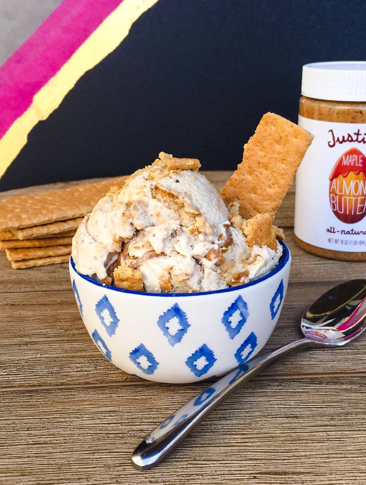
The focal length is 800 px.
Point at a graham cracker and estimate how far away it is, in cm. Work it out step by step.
Location: (267, 166)
Opposite edges: (240, 214), (291, 123)
Size in pixels = sqrt((291 - 240)^2 + (214 - 123)^2) = 104 px
True size ≈ 5.9 cm
Distance = focal length * true size / size in pixels = 800 * 5.9 / 104 = 45.4 cm
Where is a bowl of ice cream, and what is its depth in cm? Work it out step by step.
Location: (189, 261)
Opposite edges: (110, 360), (296, 125)
Size in pixels = sqrt((296 - 110)^2 + (360 - 125)^2) = 300 px
True size ≈ 15.3 cm
Distance = focal length * true size / size in pixels = 800 * 15.3 / 300 = 40.8 cm
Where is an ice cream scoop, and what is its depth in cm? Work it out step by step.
Location: (168, 234)
Opposite edges: (81, 224), (281, 249)
Size in pixels = sqrt((281 - 81)^2 + (249 - 224)^2) = 202 px
True size ≈ 10.3 cm
Distance = focal length * true size / size in pixels = 800 * 10.3 / 202 = 40.8 cm
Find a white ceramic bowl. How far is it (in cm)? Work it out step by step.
Location: (181, 324)
Opposite edges: (87, 330), (277, 318)
Size in pixels = sqrt((277 - 87)^2 + (330 - 318)^2) = 190 px
True size ≈ 9.5 cm
Distance = focal length * true size / size in pixels = 800 * 9.5 / 190 = 40.0 cm
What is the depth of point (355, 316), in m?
0.472
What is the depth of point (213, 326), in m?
0.392
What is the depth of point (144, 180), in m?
0.421
